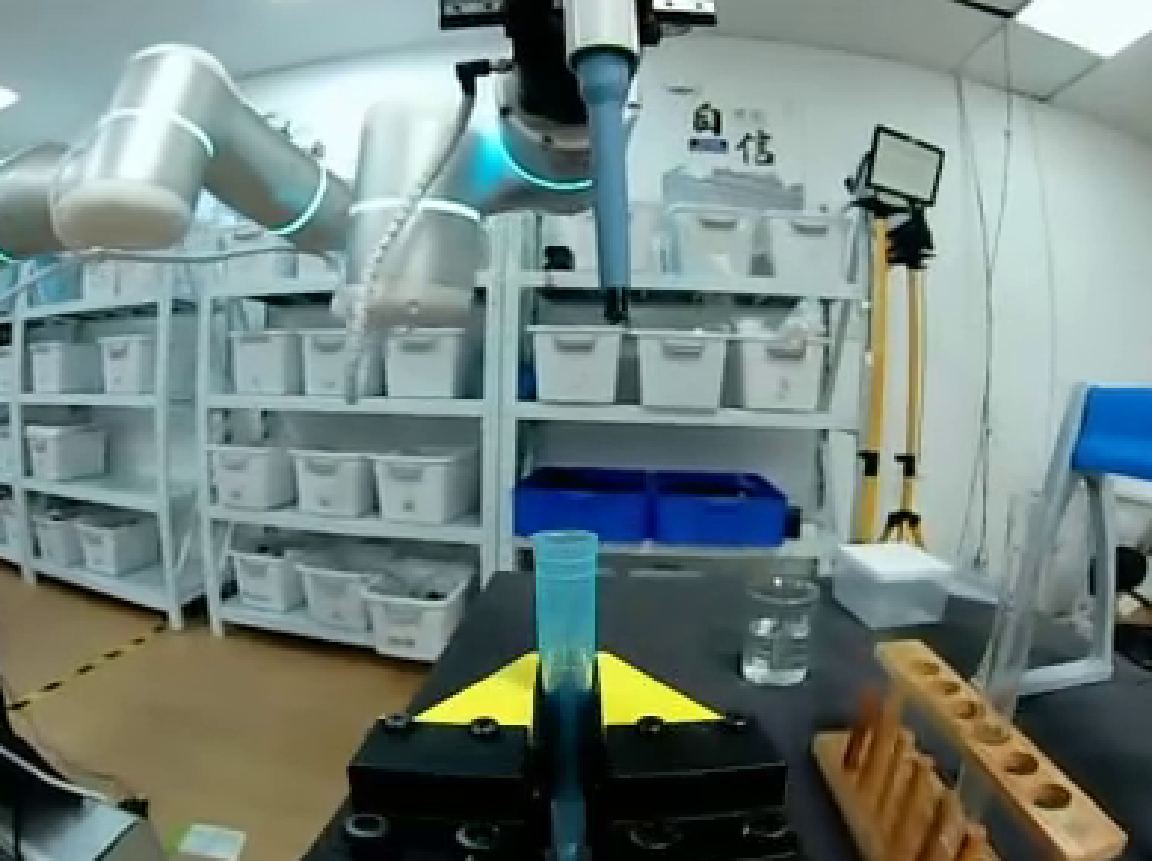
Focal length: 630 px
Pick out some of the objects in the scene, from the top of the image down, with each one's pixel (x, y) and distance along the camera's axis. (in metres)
white storage bin: [712, 241], 1.904 m
white storage bin: [812, 250], 1.854 m
white storage bin: [324, 353], 2.080 m
white storage bin: [422, 362], 2.030 m
white storage bin: [578, 365], 1.897 m
white storage bin: [268, 365], 2.109 m
white storage bin: [54, 365], 2.216 m
white storage bin: [676, 368], 1.845 m
white storage bin: [774, 374], 1.844 m
white storage bin: [54, 454], 2.210 m
white storage bin: [244, 477], 2.062 m
white storage bin: [327, 483], 2.075 m
white storage bin: [427, 486], 2.017 m
blue plastic bin: [614, 507], 1.905 m
blue plastic bin: [703, 510], 1.872 m
white storage bin: [116, 545], 2.269 m
white storage bin: [265, 581], 2.163 m
white box: [886, 587], 0.591 m
white storage bin: [416, 613], 1.886 m

